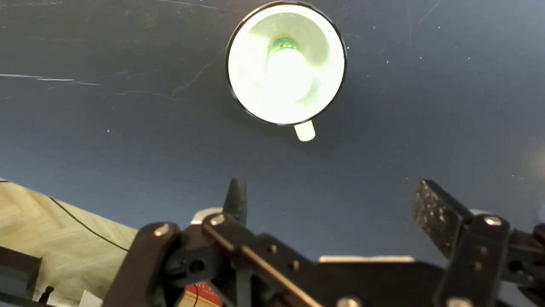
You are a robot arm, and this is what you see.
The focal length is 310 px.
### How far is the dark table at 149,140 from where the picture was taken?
0.367 metres

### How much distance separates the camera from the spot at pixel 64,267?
1.536 metres

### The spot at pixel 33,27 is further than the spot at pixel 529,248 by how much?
0.197 metres

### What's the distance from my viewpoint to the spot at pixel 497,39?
0.321 metres

